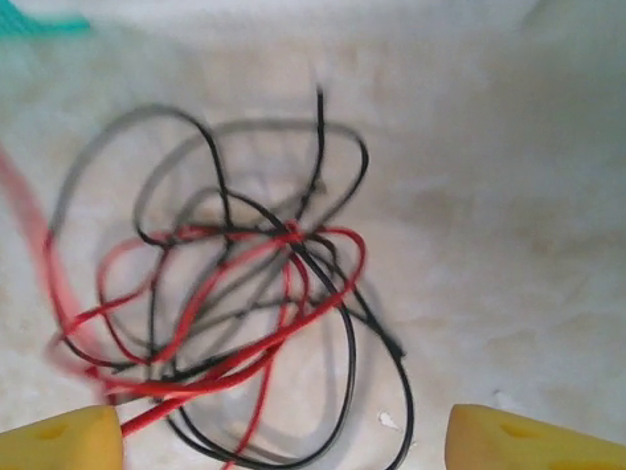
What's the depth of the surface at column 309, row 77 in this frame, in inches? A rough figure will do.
11
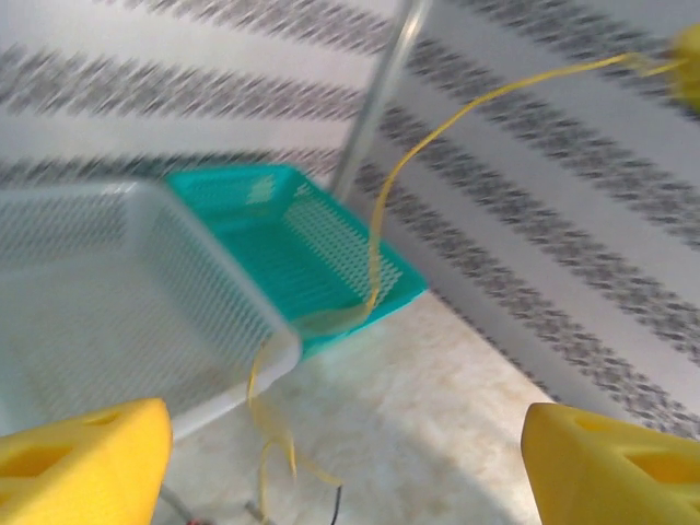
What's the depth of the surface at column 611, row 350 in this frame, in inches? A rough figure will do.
28
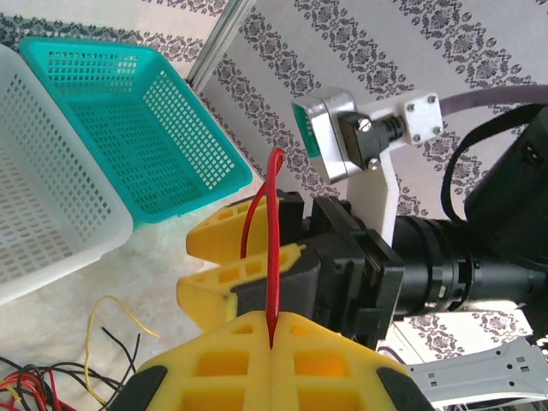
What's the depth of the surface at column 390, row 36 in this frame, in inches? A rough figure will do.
25
